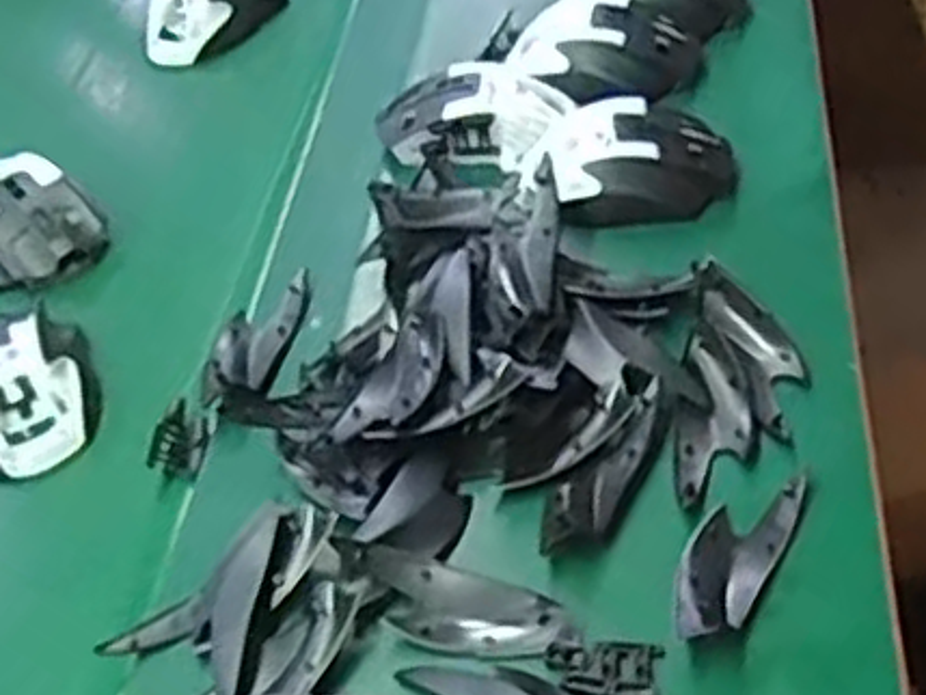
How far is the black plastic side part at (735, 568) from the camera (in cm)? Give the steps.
Edge pixels: (800, 474), (711, 639)
True size ~ 7.6 cm
Apparent size = sqrt((800 - 711)**2 + (639 - 474)**2) = 187 px
Focal length ~ 1200 px
Distance from the camera = focal length * true size / apparent size = 1200 * 7.6 / 187 = 48.8 cm
